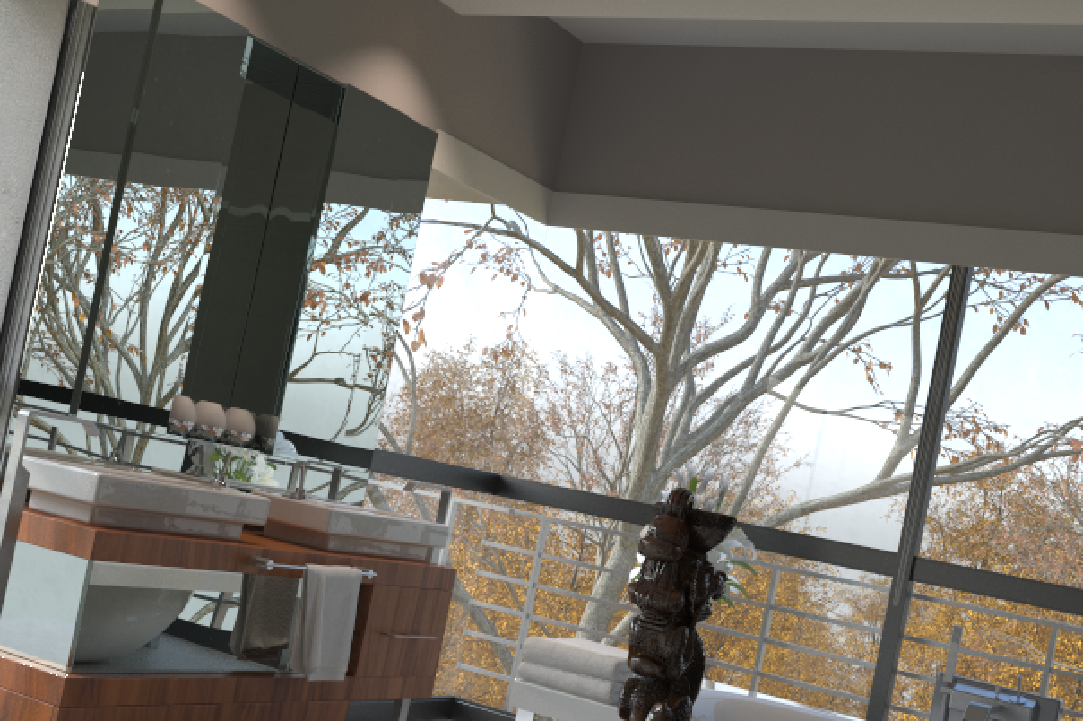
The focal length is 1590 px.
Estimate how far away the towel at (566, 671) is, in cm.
458.4
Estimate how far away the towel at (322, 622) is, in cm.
504.0
